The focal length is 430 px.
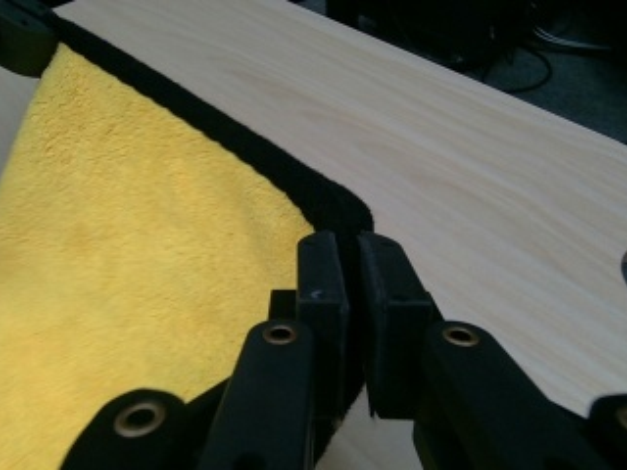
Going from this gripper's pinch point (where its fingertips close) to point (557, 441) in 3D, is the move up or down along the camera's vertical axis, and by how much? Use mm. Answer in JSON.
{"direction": "down", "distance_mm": 17}

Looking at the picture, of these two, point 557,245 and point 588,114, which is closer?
point 557,245

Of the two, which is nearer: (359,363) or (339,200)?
(359,363)

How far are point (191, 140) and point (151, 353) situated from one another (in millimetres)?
87

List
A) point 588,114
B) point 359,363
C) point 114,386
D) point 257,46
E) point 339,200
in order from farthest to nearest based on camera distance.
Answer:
point 588,114, point 257,46, point 114,386, point 339,200, point 359,363

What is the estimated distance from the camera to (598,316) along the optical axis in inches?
7.89

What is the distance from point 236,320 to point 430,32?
5.370ft

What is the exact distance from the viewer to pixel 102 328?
18.4 cm

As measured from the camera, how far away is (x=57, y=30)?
6.74 inches

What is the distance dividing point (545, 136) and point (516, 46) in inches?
65.62

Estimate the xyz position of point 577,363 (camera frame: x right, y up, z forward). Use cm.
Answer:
(11.5, -5.6, 18.7)

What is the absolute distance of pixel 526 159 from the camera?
268 mm

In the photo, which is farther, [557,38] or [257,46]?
[557,38]

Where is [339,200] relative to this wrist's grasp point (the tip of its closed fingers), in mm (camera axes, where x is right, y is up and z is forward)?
(1, 15, 0)

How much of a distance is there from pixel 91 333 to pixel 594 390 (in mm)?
217

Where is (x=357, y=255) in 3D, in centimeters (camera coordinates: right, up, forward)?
(1.0, -0.5, 9.7)

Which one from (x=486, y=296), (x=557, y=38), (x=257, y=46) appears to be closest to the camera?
(x=486, y=296)

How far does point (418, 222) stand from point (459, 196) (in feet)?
0.106

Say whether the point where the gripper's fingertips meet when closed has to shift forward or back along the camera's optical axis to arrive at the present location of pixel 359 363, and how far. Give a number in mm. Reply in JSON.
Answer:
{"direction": "back", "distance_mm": 25}

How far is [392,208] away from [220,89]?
0.173 meters

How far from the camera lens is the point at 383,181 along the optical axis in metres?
0.260

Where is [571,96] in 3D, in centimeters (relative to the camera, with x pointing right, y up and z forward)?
(88.5, 47.5, 147.6)

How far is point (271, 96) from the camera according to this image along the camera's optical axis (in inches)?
12.55

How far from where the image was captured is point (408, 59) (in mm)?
344

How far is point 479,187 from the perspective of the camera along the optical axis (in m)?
0.255

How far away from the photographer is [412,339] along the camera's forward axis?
0.074 meters

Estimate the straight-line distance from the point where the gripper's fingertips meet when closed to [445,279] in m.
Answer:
0.121
